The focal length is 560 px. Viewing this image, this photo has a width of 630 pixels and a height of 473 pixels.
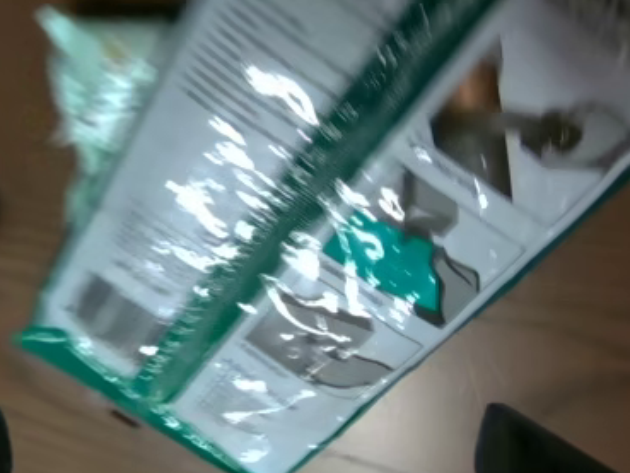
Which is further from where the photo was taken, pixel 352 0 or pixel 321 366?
pixel 321 366

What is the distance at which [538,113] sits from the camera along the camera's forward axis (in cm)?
16.1

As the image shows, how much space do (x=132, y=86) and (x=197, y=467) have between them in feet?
0.604

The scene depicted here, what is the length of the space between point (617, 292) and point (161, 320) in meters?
0.161

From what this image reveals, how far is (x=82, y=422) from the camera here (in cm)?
27.2

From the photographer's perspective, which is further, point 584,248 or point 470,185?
point 584,248

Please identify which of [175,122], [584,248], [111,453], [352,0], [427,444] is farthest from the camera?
[111,453]

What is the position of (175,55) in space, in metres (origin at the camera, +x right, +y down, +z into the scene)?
(-0.043, -0.056, 0.168)

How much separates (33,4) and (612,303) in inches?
9.47

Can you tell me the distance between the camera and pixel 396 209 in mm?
176

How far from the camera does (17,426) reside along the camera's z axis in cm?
28.3

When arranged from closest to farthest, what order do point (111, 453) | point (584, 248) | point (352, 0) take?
point (352, 0)
point (584, 248)
point (111, 453)

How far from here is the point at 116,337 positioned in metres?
0.215

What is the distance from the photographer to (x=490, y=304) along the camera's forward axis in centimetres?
19.2

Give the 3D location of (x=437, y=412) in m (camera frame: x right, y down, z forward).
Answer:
(0.049, 0.071, 0.230)

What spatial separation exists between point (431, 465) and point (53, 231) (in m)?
0.194

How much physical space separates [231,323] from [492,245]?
0.092 m

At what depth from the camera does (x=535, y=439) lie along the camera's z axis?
81 millimetres

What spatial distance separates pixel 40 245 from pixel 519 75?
0.672 feet

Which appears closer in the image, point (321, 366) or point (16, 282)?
point (321, 366)

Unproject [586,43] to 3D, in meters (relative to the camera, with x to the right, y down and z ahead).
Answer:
(0.068, -0.049, 0.153)

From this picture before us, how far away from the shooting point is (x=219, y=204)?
182 millimetres

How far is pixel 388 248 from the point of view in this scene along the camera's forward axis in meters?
0.182
